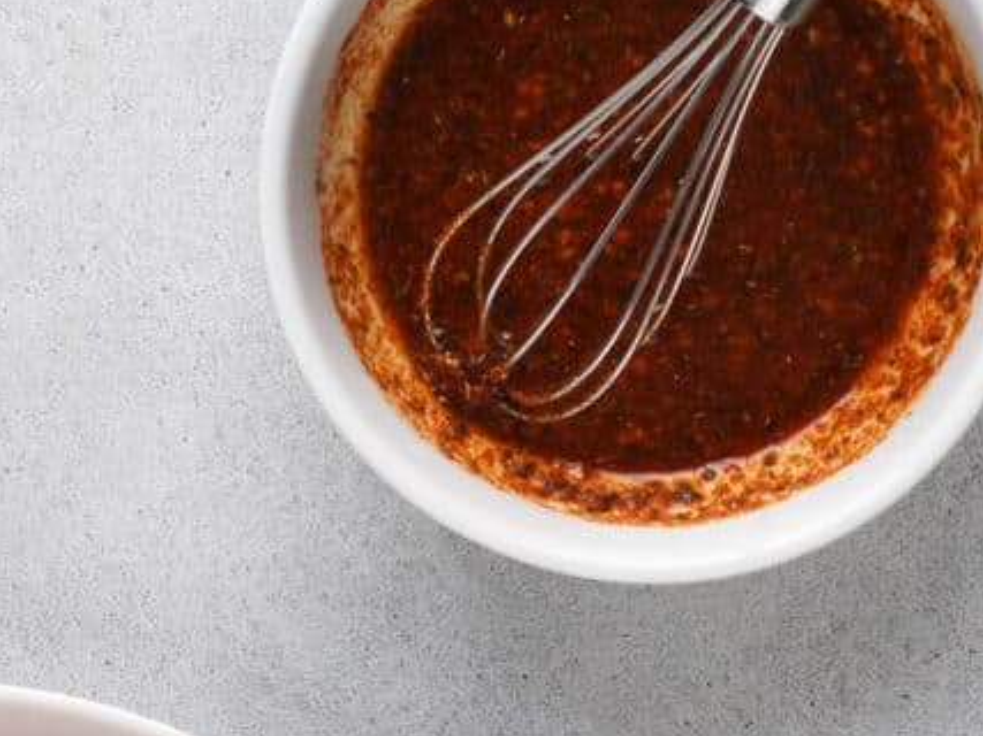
- What's the camera's distance to the spice and oil mixture, in m?
- 0.653 m
- Estimate how far the spice and oil mixture at pixel <763, 254> lies from the metal whisk at pixel <742, 19> in the physical scene. Use m.
- 0.047 m
